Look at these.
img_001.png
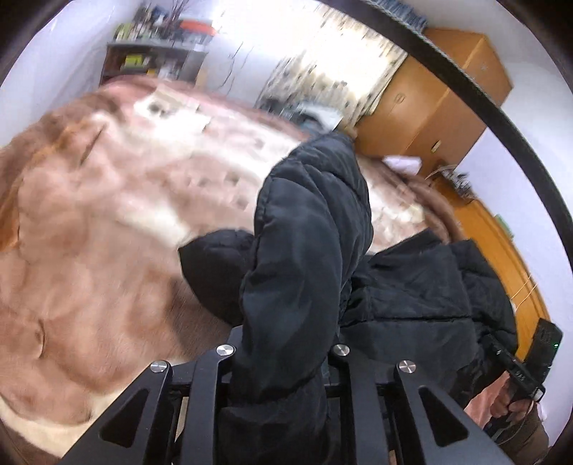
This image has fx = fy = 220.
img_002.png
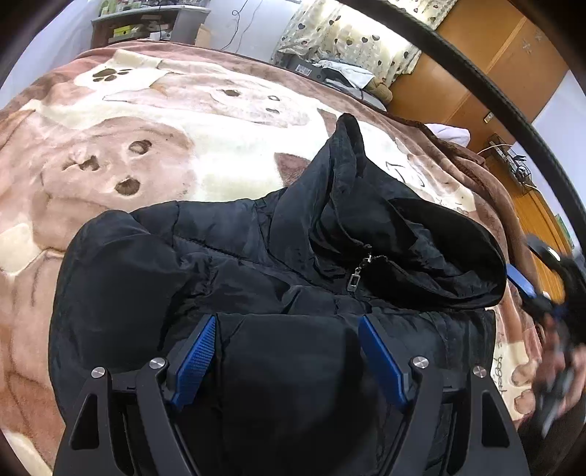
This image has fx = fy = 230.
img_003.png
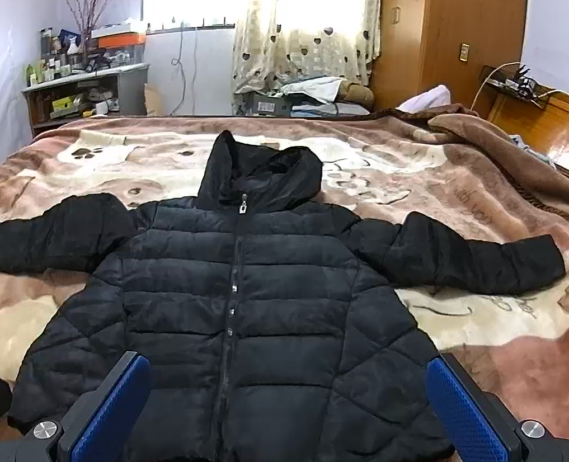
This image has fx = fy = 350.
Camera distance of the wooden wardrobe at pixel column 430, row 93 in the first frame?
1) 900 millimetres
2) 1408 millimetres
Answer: 1
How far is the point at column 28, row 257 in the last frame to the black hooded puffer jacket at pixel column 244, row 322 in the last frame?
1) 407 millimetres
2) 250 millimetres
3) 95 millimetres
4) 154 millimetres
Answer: 1
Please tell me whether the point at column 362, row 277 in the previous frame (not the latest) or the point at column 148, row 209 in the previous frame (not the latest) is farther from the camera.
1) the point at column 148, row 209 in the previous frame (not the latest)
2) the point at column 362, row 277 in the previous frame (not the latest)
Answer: 2
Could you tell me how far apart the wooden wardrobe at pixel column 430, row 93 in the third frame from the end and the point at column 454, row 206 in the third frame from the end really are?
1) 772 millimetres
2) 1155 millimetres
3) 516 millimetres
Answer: 1
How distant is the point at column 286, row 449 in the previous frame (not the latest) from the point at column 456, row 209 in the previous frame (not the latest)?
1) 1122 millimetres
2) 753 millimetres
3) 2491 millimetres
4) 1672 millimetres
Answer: 2
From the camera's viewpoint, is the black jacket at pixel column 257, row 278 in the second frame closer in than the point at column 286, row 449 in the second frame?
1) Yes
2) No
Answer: 2
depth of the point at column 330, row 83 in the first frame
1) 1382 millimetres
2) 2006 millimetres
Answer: 1
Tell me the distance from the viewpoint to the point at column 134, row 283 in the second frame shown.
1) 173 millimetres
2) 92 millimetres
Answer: 2
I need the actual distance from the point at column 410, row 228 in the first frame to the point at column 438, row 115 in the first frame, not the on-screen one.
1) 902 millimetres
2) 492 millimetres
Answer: 1
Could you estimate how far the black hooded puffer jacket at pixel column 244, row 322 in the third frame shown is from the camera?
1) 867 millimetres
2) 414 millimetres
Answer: 2
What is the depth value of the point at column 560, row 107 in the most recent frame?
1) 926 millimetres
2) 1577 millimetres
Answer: 1
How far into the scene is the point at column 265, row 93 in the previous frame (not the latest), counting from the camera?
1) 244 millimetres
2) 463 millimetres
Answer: 2
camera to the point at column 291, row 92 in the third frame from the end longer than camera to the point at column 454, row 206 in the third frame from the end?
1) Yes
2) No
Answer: 1
